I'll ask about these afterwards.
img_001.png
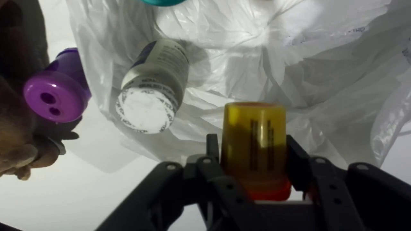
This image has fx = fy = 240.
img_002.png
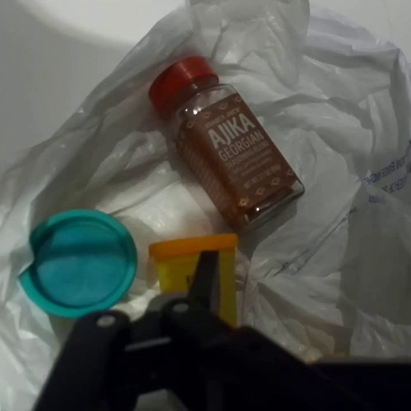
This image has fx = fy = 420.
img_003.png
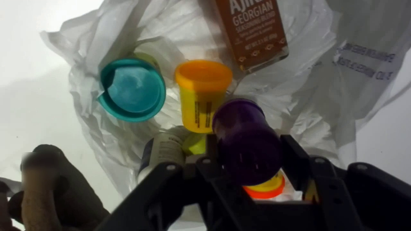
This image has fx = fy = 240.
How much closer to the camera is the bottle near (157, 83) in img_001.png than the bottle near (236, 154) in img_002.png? 3.1 inches.
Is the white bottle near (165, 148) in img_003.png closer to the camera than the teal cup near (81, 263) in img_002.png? No.
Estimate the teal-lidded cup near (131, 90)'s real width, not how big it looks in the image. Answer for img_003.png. 1.8 inches.
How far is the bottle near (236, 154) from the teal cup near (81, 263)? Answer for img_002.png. 3.8 inches.
